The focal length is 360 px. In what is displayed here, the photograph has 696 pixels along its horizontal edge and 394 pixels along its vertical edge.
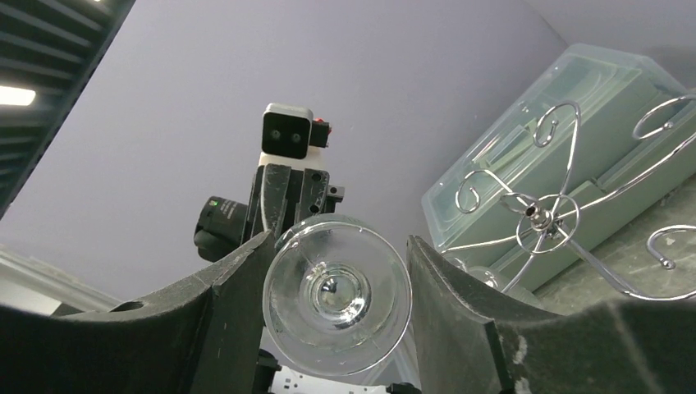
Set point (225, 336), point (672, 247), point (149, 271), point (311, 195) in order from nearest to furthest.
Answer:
point (225, 336)
point (311, 195)
point (672, 247)
point (149, 271)

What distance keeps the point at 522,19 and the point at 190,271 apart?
2.983 ft

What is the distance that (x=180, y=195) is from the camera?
754 mm

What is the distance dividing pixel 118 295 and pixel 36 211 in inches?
9.34

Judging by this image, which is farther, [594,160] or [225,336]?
[594,160]

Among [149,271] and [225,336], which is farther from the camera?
[149,271]

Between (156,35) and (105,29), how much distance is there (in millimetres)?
3255

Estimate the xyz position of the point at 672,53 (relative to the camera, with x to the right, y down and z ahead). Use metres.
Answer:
(0.540, -0.240, 0.599)

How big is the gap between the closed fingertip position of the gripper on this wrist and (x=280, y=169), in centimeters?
16.5

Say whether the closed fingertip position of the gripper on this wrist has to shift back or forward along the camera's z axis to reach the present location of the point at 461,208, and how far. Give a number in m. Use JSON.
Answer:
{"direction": "forward", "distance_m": 0.446}

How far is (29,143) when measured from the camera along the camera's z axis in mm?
3189

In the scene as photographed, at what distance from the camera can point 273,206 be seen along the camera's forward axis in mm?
279

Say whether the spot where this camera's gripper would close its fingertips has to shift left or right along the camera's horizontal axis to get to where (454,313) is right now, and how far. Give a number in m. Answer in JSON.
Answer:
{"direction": "right", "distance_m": 0.027}

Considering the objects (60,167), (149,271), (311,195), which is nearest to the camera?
(311,195)

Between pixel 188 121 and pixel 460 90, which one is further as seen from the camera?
pixel 460 90

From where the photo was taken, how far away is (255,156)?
752 millimetres

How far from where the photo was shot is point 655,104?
0.483 m

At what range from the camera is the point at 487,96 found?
781 mm

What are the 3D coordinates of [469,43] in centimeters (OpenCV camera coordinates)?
(24.1, -32.0, 74.6)

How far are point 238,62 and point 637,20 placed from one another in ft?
2.333

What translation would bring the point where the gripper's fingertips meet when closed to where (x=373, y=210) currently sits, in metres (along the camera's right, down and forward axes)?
(0.048, 0.016, 0.667)

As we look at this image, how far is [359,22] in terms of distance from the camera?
70.7cm

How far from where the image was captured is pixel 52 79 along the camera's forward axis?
116.07 inches

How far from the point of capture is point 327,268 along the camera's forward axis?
0.422 feet

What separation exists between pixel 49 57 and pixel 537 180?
3638 millimetres

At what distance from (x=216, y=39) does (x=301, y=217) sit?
567 millimetres

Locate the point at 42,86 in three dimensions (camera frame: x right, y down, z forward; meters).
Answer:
(-2.556, -0.890, 2.883)
